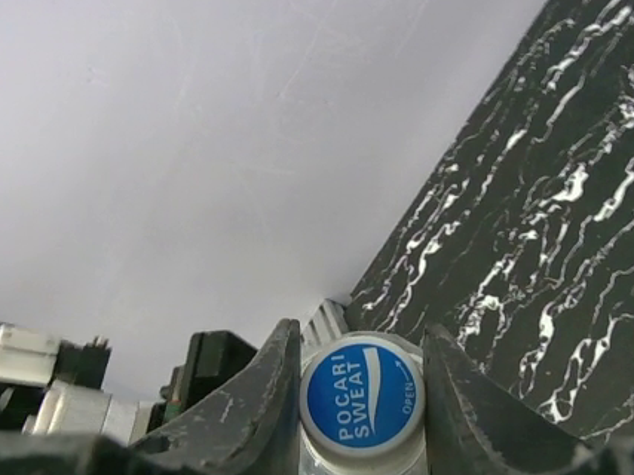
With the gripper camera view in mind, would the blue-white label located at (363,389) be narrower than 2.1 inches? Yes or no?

Yes.

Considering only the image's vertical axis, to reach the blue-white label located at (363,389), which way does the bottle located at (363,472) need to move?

Up.

